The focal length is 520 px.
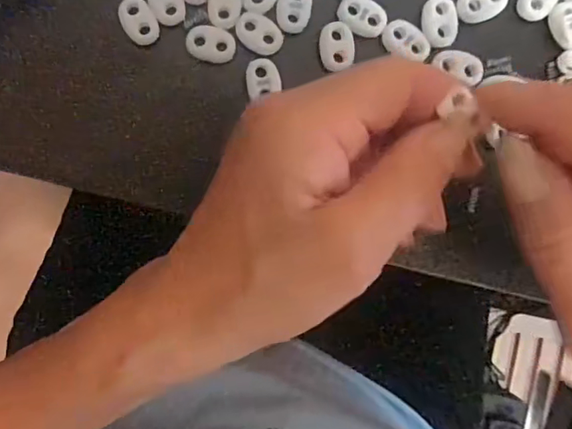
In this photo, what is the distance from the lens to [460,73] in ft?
0.81

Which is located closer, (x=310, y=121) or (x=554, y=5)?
(x=310, y=121)

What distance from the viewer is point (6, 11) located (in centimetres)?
20.9

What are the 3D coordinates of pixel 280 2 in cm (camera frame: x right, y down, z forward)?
(-0.3, -9.6, 23.2)

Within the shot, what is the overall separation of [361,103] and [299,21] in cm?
9.4

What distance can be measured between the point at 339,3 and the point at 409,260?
0.12 meters

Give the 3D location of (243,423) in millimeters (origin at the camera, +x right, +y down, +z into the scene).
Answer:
(-24, 112, 285)

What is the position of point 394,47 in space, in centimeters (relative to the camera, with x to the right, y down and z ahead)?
(4.8, -7.6, 24.0)

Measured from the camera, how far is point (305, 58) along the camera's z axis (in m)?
0.24

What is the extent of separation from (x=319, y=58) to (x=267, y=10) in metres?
0.03

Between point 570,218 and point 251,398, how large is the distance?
20.1 cm

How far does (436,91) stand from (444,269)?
99mm

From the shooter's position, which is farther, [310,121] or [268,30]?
[268,30]

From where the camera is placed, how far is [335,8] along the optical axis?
0.783 feet

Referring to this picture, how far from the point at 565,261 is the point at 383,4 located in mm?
140

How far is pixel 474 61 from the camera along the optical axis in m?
0.24

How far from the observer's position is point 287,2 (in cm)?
23.2

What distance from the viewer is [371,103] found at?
162 millimetres

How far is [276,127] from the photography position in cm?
15.7

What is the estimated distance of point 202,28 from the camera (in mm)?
228
